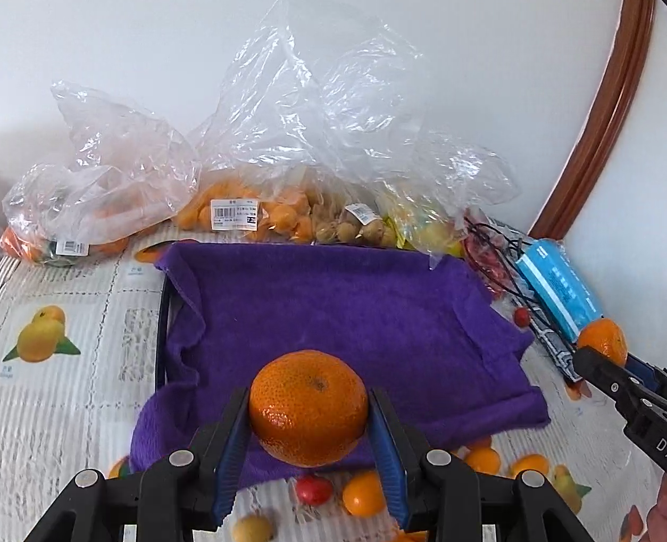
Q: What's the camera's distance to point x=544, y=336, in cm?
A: 37.8
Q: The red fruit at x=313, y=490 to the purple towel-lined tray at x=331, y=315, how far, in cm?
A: 16.9
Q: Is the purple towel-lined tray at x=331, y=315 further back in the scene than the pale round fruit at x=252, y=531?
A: yes
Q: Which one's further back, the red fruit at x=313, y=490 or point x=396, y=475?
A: red fruit at x=313, y=490
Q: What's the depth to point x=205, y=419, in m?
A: 0.201
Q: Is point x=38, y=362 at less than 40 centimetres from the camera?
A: yes
